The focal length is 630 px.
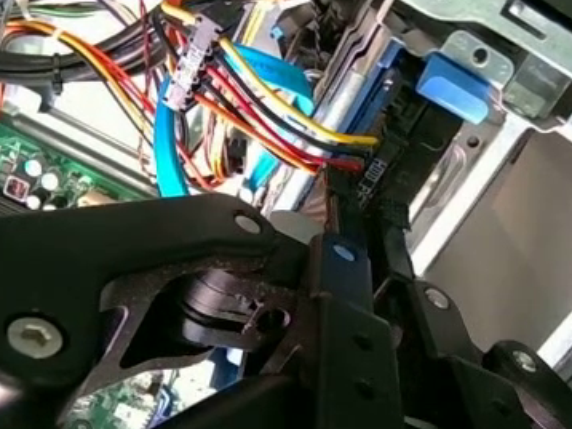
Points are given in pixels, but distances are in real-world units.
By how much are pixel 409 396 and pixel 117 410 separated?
306 mm

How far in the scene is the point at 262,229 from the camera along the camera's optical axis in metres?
0.115

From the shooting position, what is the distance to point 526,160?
28.3cm

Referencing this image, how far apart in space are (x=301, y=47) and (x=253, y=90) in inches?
5.34

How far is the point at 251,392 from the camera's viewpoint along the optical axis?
85mm

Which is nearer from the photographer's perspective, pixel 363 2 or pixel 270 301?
pixel 270 301

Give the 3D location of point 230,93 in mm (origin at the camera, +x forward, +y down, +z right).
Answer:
(151, -28, -13)

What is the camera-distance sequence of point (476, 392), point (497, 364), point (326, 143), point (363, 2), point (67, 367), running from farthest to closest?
1. point (363, 2)
2. point (326, 143)
3. point (497, 364)
4. point (476, 392)
5. point (67, 367)

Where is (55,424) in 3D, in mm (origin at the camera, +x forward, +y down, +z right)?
(71, 24, -26)

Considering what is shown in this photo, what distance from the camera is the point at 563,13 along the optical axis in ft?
0.432

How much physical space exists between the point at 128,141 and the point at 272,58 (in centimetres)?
14.7

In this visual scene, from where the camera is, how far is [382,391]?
8.4cm

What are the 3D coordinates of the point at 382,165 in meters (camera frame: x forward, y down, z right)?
(0.163, -0.012, 0.025)

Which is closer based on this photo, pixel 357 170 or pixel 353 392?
pixel 353 392

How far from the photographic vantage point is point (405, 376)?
10.8 centimetres

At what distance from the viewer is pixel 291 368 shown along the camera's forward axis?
0.095 metres

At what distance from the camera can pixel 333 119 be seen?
16.7 centimetres

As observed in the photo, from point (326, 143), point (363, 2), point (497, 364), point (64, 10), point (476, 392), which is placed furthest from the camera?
point (64, 10)

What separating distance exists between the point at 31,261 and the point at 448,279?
0.255 metres

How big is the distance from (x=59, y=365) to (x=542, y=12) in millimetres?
116

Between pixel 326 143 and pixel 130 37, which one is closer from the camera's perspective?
pixel 326 143

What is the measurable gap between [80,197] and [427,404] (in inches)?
10.00

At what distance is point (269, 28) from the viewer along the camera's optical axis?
0.296m
